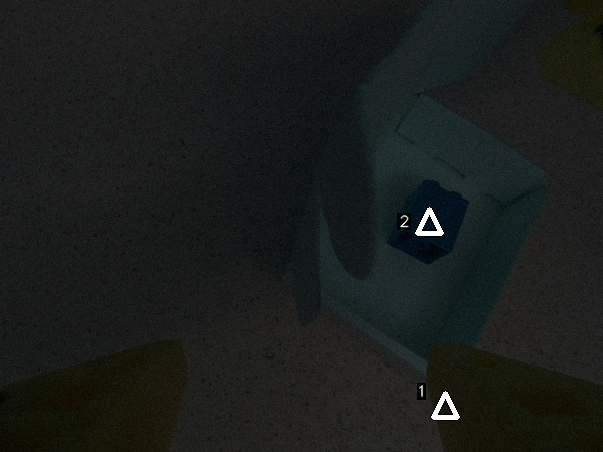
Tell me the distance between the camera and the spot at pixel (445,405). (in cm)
Maybe 8.3 centimeters.

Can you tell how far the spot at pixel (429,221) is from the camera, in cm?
Depth: 22.1 centimeters.

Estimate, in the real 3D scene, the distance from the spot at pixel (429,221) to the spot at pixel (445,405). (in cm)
15.1 centimeters or so.

